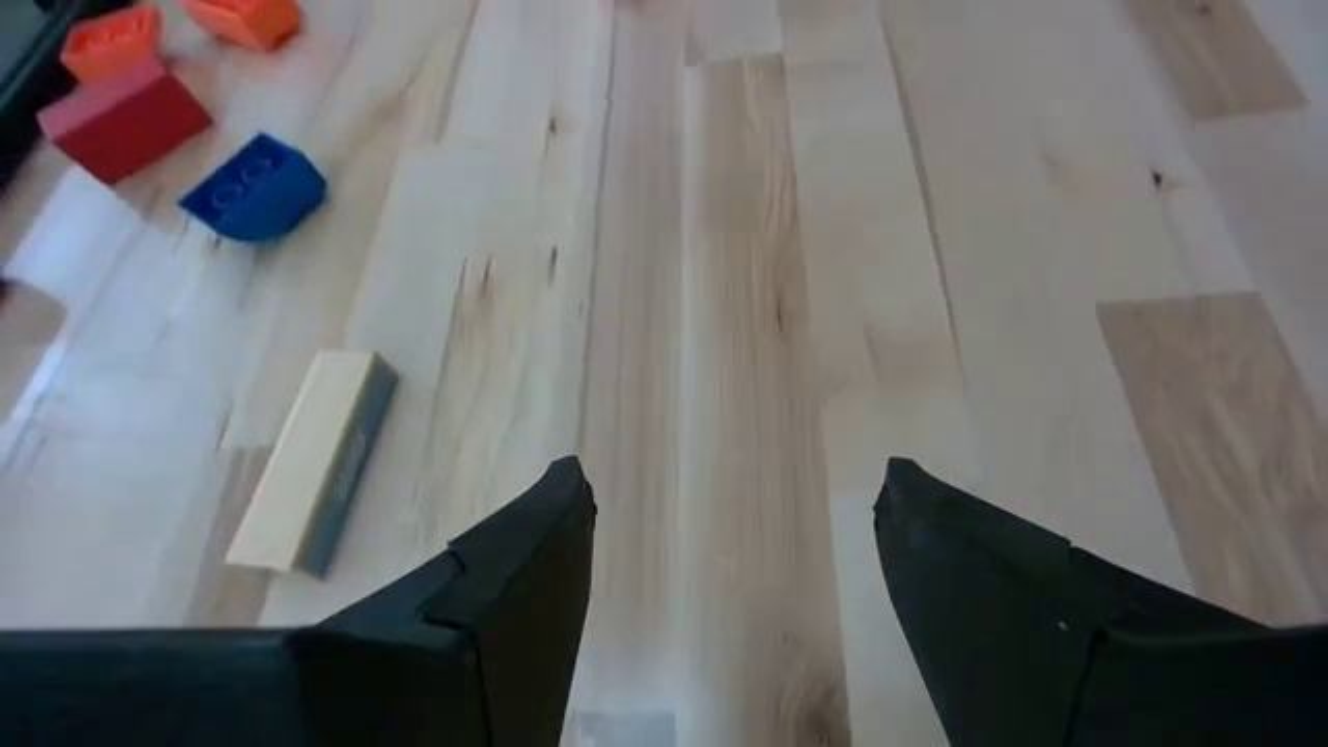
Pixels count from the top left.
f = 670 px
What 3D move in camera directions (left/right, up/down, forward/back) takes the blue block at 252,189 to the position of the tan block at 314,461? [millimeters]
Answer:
Right by 63 mm, then down by 106 mm, then back by 68 mm.
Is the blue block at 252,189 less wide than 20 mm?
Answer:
No.
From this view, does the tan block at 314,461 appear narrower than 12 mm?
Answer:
No.
